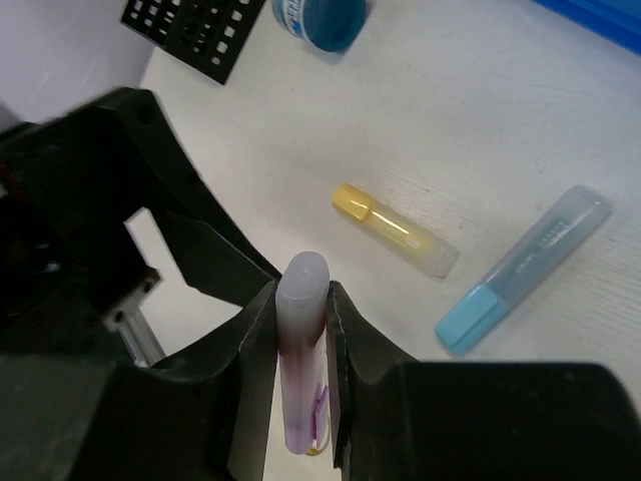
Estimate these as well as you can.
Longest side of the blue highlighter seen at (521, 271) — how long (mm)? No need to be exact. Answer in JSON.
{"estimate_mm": 117}
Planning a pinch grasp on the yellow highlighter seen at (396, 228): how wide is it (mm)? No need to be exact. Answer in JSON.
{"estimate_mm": 22}
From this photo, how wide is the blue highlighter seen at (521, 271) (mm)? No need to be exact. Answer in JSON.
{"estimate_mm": 23}
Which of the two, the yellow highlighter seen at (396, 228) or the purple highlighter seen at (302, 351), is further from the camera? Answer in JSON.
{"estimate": "yellow highlighter"}
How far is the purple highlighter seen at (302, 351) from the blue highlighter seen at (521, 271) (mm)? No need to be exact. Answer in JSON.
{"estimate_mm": 149}
